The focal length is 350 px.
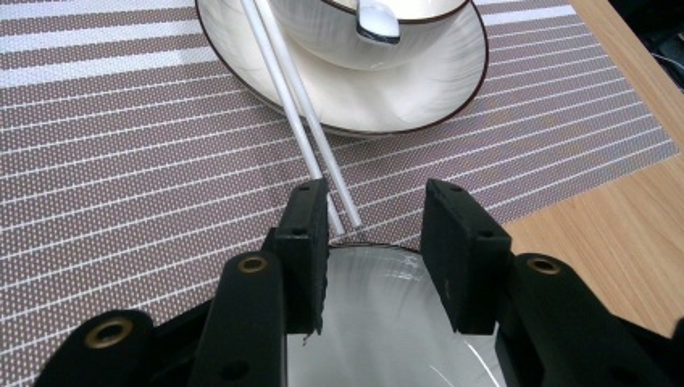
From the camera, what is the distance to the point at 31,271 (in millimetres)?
148

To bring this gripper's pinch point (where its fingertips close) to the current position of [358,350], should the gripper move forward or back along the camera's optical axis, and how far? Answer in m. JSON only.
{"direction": "forward", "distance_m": 0.041}

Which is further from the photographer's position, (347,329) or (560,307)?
(347,329)

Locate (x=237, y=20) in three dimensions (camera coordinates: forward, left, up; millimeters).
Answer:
(208, 62, 103)

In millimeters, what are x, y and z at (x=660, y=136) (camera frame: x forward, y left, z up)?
(283, -259, 46)

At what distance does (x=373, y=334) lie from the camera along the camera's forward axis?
156 mm

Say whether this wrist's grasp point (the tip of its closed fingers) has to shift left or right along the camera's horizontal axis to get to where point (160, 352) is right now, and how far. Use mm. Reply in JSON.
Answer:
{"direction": "left", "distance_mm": 39}

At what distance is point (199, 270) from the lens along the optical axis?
16.3 cm

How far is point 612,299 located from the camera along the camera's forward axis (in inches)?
8.33

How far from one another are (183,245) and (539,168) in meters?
0.226

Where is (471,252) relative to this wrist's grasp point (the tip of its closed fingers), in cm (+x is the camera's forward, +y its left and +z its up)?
(-3.9, -1.9, -0.6)

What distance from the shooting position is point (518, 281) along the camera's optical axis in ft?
0.220

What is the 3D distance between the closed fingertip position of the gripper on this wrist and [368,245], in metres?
0.035

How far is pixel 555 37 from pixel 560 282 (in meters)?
0.316

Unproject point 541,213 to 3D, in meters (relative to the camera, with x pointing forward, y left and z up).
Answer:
(0.224, -0.128, -0.014)

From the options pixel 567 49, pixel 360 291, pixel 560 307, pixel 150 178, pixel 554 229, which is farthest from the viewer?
pixel 567 49

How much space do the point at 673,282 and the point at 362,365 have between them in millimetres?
221

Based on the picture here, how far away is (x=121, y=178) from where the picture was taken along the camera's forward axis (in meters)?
0.171

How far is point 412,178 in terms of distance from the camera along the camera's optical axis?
0.210 metres

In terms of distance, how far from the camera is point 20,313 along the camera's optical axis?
0.465ft

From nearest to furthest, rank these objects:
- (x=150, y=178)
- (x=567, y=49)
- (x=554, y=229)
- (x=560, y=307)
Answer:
(x=560, y=307), (x=150, y=178), (x=554, y=229), (x=567, y=49)

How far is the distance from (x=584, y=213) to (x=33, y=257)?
12.08 inches

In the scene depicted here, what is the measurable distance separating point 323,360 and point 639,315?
0.199 meters

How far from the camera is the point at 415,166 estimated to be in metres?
0.214

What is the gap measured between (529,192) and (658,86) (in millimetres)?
202

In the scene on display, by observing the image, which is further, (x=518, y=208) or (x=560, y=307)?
(x=518, y=208)

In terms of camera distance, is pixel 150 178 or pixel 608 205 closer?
pixel 150 178
